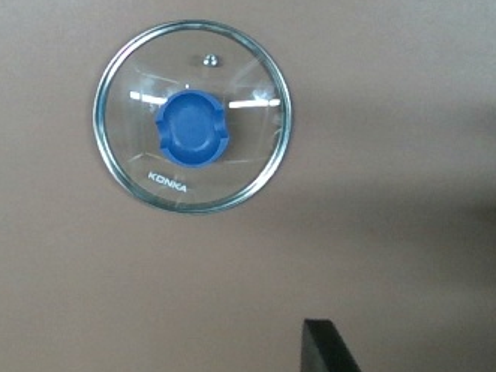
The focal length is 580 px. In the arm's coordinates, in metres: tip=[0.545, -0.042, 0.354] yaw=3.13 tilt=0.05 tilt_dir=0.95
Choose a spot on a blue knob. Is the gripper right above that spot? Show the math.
Blue knob: pixel (191, 119)
Spot straight below the gripper: (167, 151)
Gap right in the picture ≈ 0.021 m
Gap up in the picture ≈ 0.035 m
Picture right, in the arm's axes = (cos(yaw), sin(yaw)) = (cos(3.13), sin(3.13)) = (-1.000, 0.012)
Picture up, in the arm's axes = (-sin(yaw), cos(yaw)) = (-0.012, -1.000)
Move = gap right × picture right + gap up × picture up = 0.021 × (-1.000, 0.012) + 0.035 × (-0.012, -1.000) = (-0.021, -0.035) m
New position = tip + move = (0.545, -0.042) + (-0.021, -0.035) = (0.524, -0.077) m
Distance to move = √((-0.021)² + (-0.035)²) = 0.041 m
Lined up (within 0.02 m)? 0.041 ≥ 0.02, so no
